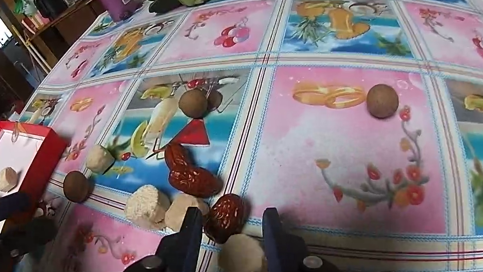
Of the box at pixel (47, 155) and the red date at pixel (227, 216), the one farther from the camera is the box.
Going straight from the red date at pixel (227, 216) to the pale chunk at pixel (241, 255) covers 2.3 centimetres.
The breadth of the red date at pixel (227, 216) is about 2.0 centimetres.
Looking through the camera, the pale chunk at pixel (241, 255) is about 10.7 centimetres away.
